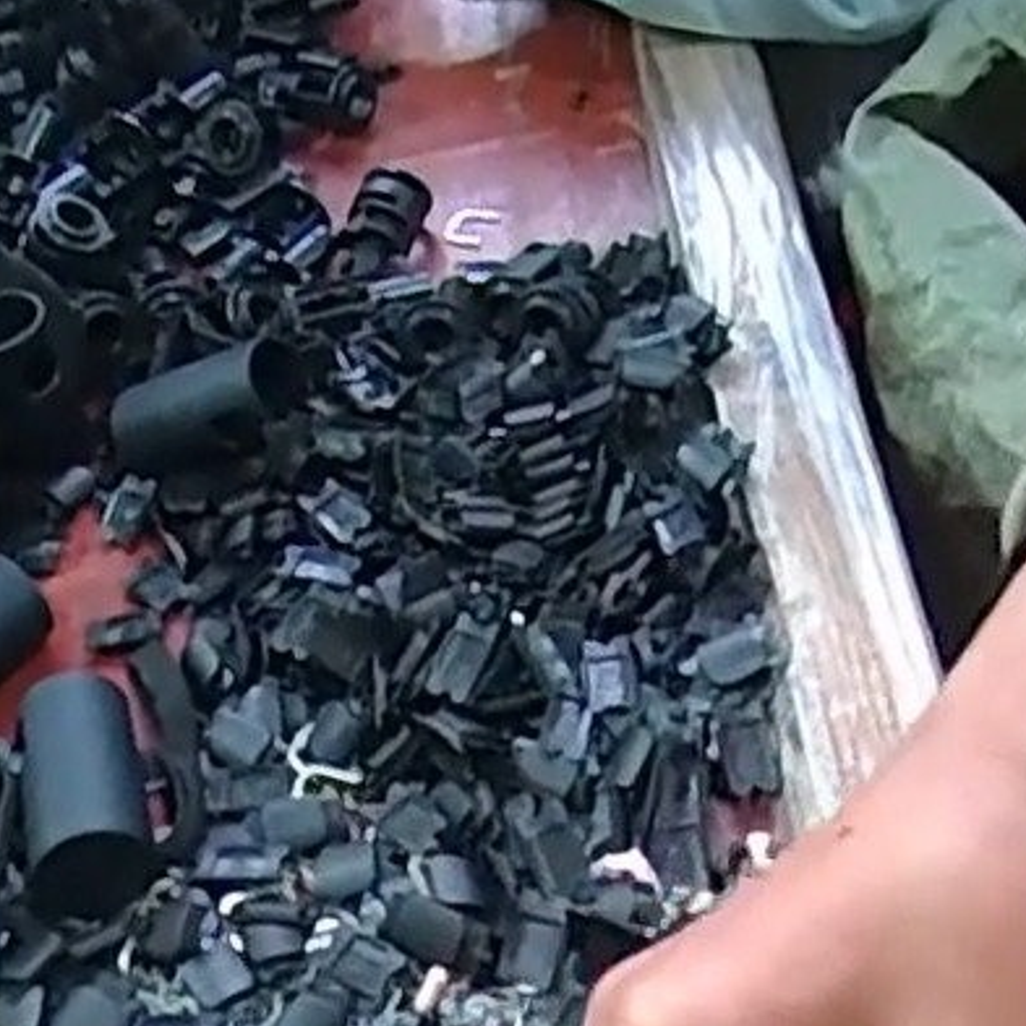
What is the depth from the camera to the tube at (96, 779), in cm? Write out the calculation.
Opposite edges: (77, 669), (99, 920)
Actual size across the view ≈ 6.6 cm
Size in the image = sqrt((99 - 77)^2 + (920 - 669)^2) = 252 px
Focal length ≈ 1570 px
Distance = focal length * actual size / size in the image = 1570 * 6.6 / 252 = 41.1 cm
